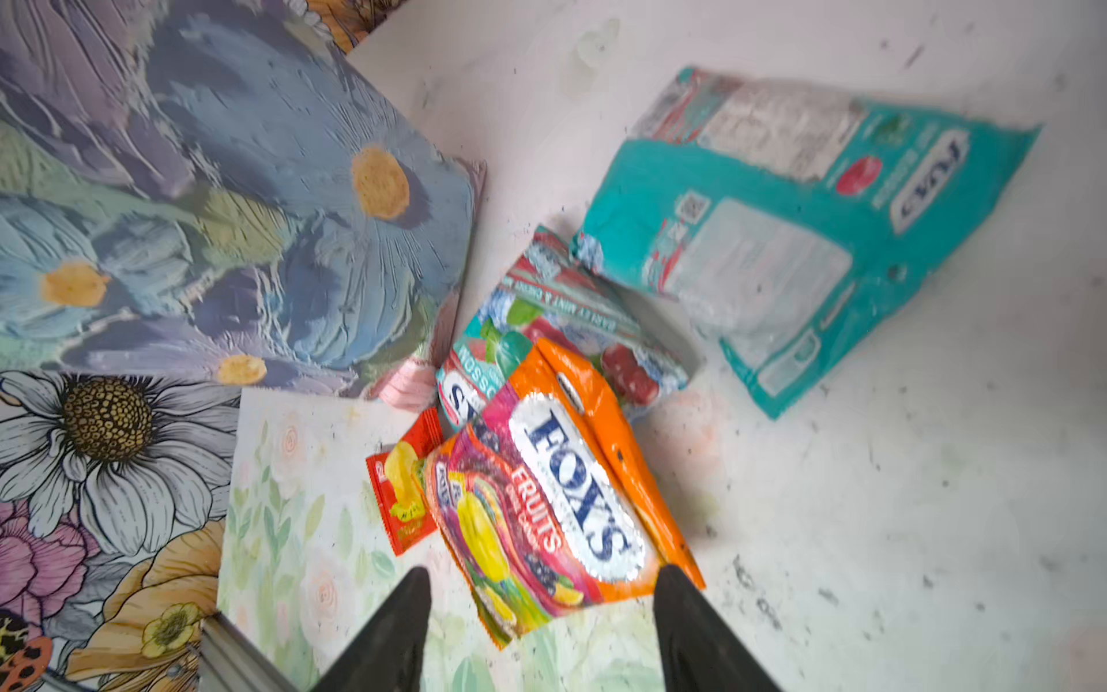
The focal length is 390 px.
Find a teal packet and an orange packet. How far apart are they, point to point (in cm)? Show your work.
Teal packet: at (786, 203), depth ≈ 16.4 cm
Orange packet: at (548, 508), depth ≈ 21.0 cm
Difference across the image ≈ 17.0 cm
Depth difference = 21.0 - 16.4 = 4.6 cm
Straight-line distance = √(difference across the image² + depth difference²) = √(17.0² + 4.6²) = 17.6 cm
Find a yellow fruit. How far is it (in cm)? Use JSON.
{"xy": [478, 531], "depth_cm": 23.3}
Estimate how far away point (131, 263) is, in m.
0.148
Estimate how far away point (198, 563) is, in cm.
54.8
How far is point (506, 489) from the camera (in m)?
0.223
